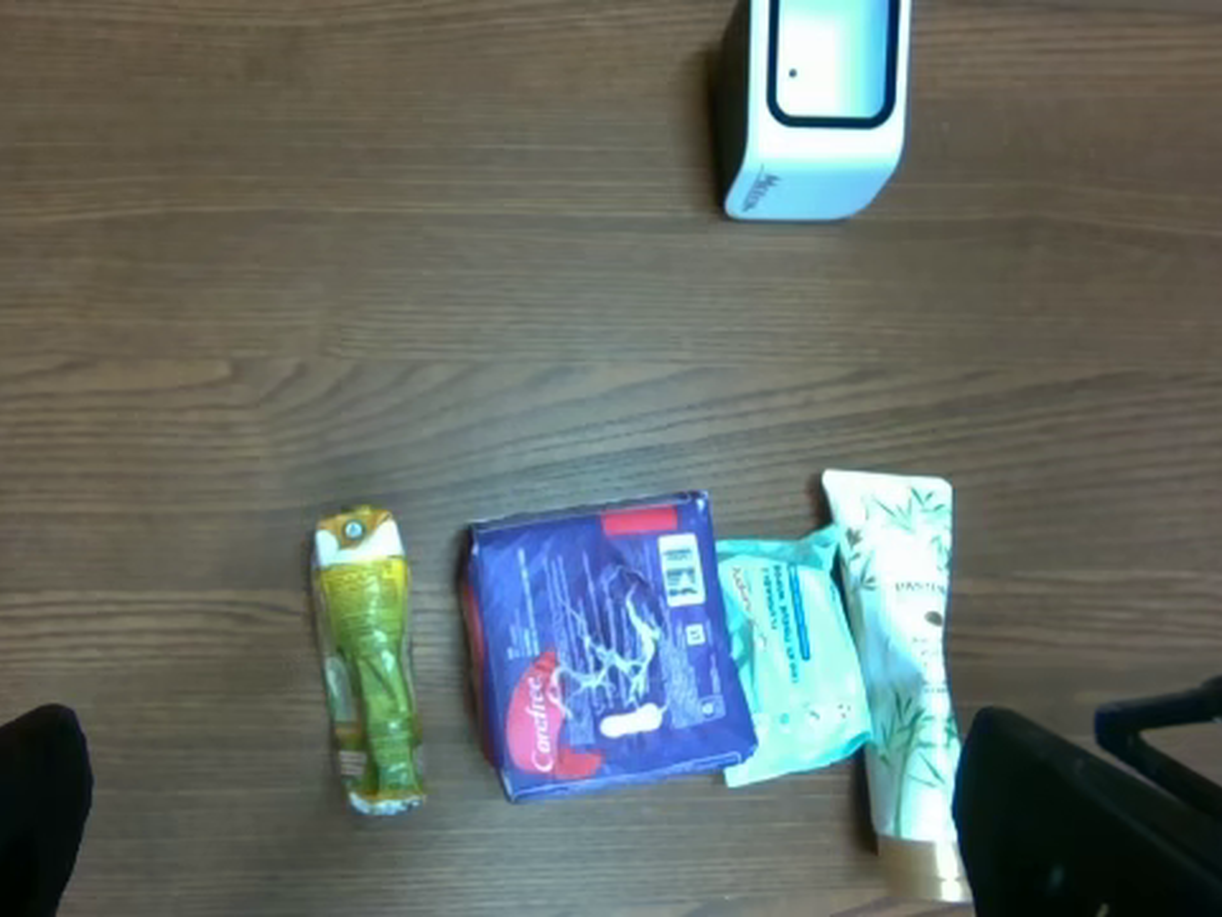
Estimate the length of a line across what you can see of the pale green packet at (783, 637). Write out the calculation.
True span: about 11.6 cm
Edge pixels: (772, 540), (800, 770)
Apparent span = sqrt((800 - 772)^2 + (770 - 540)^2) = 232 px
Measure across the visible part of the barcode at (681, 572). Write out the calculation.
True span: about 3.2 cm
Edge pixels: (676, 536), (687, 604)
Apparent span = sqrt((687 - 676)^2 + (604 - 536)^2) = 69 px
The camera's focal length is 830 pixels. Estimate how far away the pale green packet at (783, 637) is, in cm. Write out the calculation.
Depth = focal length * true span / apparent span = 830 * 11.6 / 232 = 41.5 cm
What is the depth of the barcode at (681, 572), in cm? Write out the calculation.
Depth = focal length * true span / apparent span = 830 * 3.2 / 69 = 38.5 cm
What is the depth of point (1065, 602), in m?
0.470
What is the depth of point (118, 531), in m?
0.427
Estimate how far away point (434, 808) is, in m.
0.416
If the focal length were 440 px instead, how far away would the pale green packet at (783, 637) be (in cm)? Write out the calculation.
Depth = focal length * true span / apparent span = 440 * 11.6 / 232 = 22.0 cm
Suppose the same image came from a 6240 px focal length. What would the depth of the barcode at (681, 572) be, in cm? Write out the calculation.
Depth = focal length * true span / apparent span = 6240 * 3.2 / 69 = 289.4 cm
